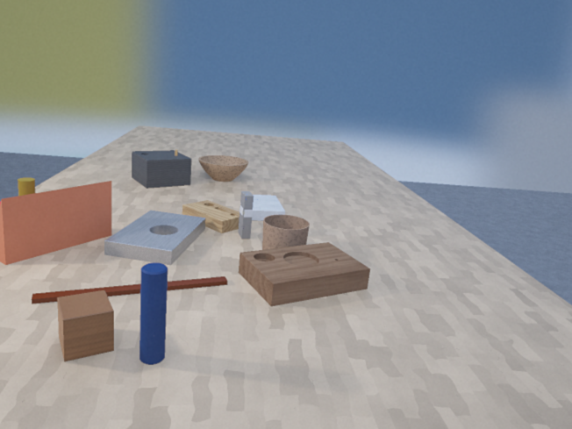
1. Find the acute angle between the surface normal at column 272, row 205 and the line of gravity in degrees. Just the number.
0
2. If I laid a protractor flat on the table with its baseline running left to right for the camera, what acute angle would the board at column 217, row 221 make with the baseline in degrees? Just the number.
40
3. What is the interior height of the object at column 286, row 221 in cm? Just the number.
3.7
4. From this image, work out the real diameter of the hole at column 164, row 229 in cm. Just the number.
3.7
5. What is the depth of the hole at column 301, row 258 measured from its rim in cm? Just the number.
0.5
